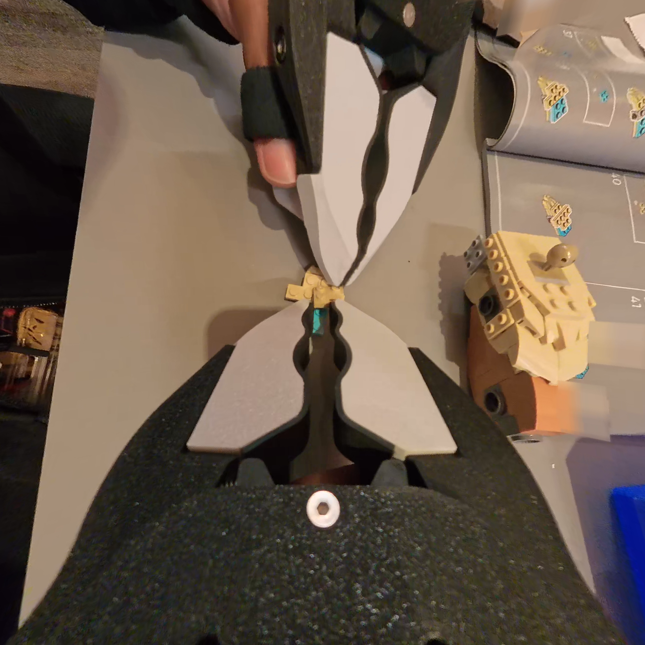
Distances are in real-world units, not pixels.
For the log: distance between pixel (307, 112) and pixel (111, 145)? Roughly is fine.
16 cm.
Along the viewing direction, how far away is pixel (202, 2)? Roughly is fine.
14 cm.
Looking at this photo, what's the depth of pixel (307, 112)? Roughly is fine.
9 cm.
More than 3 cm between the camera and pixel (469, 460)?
Yes.
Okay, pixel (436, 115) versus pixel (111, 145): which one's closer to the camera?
Pixel (436, 115).
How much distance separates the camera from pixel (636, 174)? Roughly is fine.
20 cm.
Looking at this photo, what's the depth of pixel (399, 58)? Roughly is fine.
11 cm.
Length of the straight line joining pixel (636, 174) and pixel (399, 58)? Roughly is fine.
22 cm.
